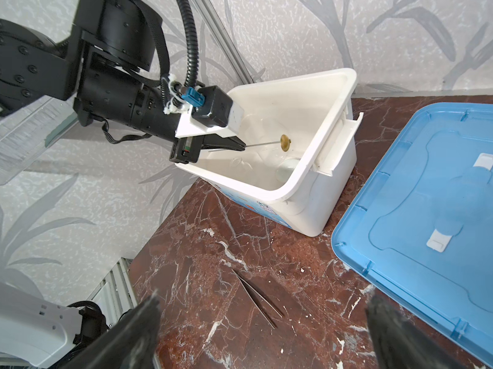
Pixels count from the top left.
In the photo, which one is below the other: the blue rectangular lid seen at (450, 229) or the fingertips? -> The fingertips appear below the blue rectangular lid seen at (450, 229) in the photo.
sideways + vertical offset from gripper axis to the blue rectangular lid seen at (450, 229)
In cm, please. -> To line the gripper up with the blue rectangular lid seen at (450, 229) in its own frame, it should move 26.3 cm to the right and 9.1 cm down.
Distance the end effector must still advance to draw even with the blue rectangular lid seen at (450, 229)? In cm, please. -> Estimated 16.5 cm.
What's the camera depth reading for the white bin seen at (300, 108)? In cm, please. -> 42.7 cm, roughly.
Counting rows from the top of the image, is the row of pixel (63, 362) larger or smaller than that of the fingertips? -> The row number is larger for pixel (63, 362).
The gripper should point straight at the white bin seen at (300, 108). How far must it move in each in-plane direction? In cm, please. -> Slide 8.6 cm to the right and 2.9 cm up.
